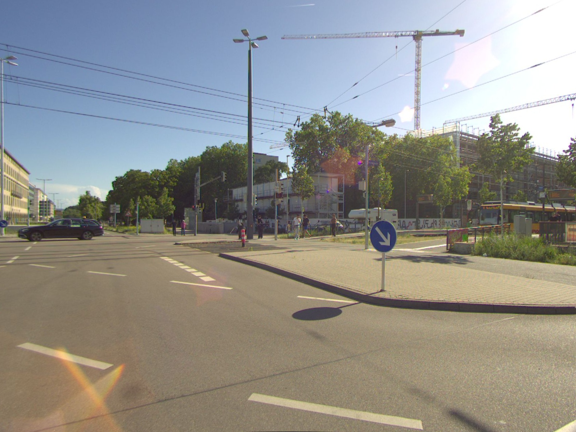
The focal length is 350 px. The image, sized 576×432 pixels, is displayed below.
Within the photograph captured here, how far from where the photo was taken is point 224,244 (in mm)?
17481

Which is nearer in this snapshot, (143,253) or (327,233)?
(143,253)

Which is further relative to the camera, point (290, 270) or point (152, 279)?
point (290, 270)

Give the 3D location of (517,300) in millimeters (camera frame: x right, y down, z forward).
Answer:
(3849, 1356, 5886)

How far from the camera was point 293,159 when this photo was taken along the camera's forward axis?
70.0 metres

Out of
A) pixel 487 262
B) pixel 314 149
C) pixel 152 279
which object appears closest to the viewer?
pixel 152 279

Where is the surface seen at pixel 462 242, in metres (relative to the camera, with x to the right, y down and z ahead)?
(7.53, 1.10, 15.20)

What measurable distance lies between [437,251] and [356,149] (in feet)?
192

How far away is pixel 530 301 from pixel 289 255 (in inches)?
266

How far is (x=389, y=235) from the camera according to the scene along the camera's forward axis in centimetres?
646

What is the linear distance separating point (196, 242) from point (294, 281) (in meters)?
11.6

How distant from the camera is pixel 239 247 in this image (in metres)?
15.4

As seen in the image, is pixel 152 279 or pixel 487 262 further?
pixel 487 262

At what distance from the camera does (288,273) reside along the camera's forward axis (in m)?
8.59

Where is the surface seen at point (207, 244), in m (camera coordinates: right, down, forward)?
(-3.77, 1.30, 16.66)

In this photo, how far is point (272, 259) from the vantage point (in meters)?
10.2

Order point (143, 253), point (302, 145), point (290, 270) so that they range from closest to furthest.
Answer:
1. point (290, 270)
2. point (143, 253)
3. point (302, 145)

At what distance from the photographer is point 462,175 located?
64.4 metres

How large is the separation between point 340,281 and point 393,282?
1.14 meters

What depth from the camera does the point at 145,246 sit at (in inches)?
626

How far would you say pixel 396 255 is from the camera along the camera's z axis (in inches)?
436

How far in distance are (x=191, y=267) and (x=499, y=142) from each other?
1442 cm

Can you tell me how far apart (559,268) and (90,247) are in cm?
1697
